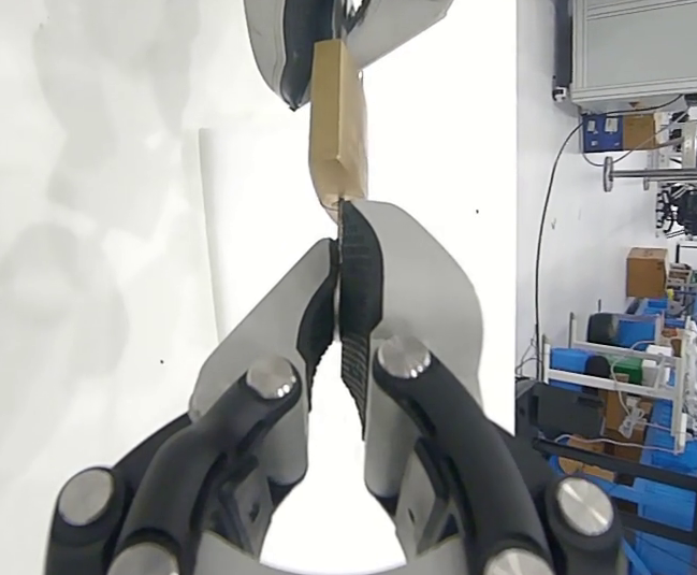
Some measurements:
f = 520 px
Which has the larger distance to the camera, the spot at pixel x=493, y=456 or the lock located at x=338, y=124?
lock located at x=338, y=124
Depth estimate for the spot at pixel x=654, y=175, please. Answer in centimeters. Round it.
381
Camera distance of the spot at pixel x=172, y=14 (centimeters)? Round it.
19
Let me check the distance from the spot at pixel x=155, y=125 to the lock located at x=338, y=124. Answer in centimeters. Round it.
11
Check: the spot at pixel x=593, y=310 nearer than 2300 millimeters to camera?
No.
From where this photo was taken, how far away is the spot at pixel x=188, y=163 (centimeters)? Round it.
21
